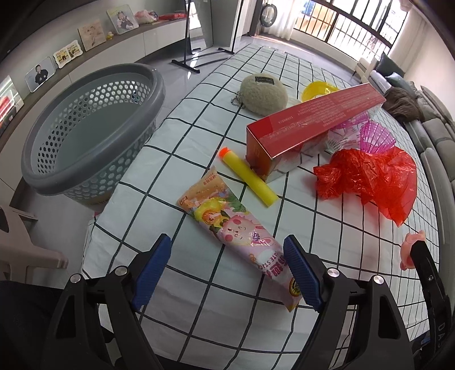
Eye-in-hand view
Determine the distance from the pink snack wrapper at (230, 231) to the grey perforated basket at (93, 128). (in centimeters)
Roughly 37.5 centimeters.
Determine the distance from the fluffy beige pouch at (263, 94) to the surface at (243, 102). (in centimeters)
Roughly 3.2 centimeters.
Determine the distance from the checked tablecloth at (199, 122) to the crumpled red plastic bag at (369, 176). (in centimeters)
Roughly 19.7 centimeters.
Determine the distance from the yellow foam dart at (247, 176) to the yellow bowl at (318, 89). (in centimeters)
Roughly 17.2 centimeters.
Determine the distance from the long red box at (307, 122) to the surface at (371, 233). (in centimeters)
Roughly 16.2 centimeters.
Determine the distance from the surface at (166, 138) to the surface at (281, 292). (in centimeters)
Roughly 17.9 centimeters.
